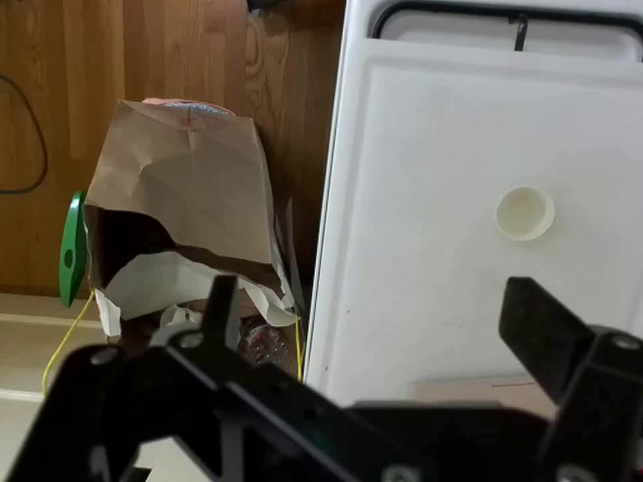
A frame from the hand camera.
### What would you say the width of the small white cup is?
2 in.

